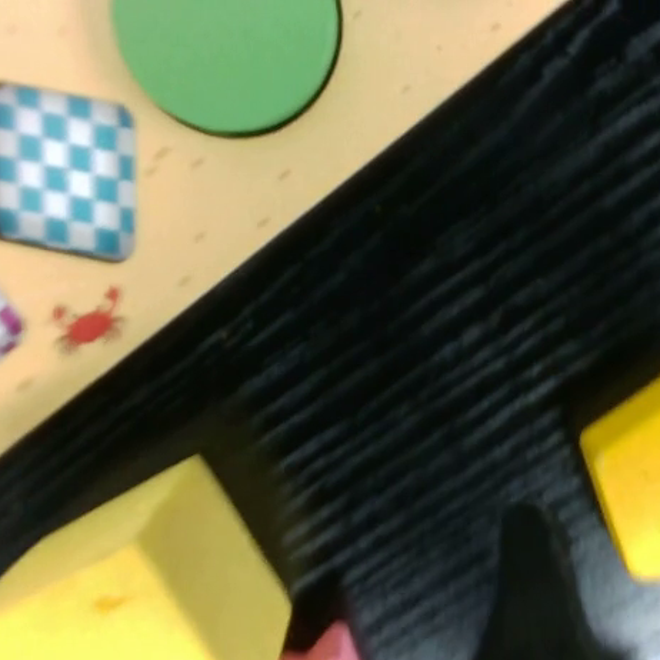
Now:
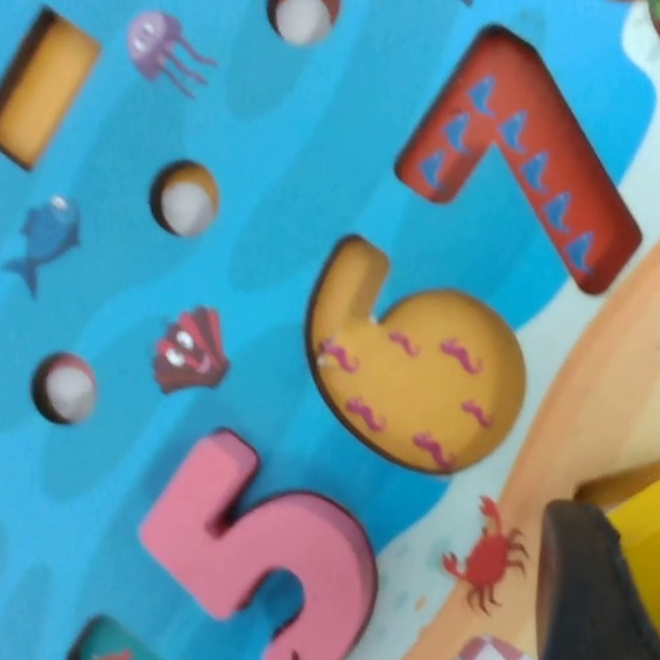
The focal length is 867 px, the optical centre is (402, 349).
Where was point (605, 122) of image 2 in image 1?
out of view
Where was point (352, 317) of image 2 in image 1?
out of view
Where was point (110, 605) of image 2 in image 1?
out of view
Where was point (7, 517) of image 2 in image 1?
out of view
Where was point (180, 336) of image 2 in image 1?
out of view
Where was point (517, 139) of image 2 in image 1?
out of view
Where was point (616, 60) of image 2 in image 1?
out of view
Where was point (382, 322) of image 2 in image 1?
out of view
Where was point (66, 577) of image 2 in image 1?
out of view
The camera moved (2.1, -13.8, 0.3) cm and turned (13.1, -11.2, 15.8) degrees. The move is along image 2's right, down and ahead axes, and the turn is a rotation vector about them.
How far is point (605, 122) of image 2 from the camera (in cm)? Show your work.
In image 1: out of view, so can't triangulate
Depth: about 13.1 cm
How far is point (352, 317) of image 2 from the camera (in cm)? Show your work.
In image 1: out of view, so can't triangulate
Depth: about 14.2 cm
